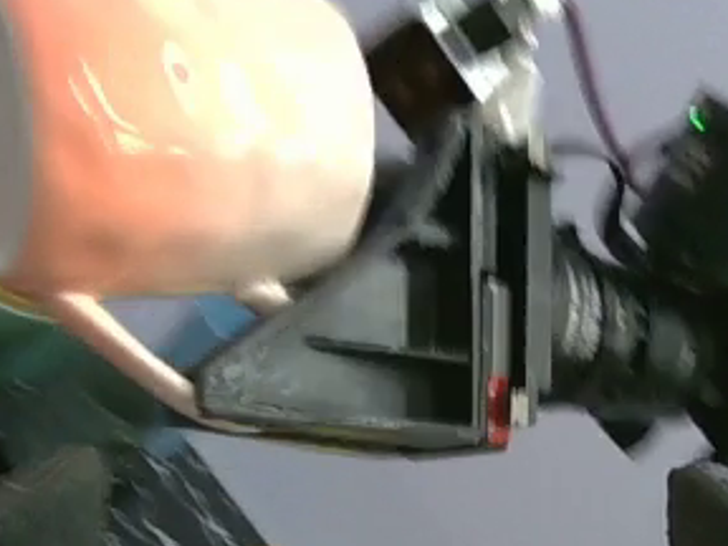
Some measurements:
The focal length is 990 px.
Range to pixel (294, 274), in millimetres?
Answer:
The depth is 250 mm.
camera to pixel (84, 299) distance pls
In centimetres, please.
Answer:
I'd say 23.0 cm.
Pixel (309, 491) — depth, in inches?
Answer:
Roughly 35.4 in from the viewpoint.
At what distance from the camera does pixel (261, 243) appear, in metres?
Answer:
Depth: 0.229 m.
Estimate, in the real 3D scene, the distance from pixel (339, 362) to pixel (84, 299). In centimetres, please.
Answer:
Around 7.0 cm.
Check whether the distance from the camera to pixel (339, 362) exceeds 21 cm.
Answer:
Yes
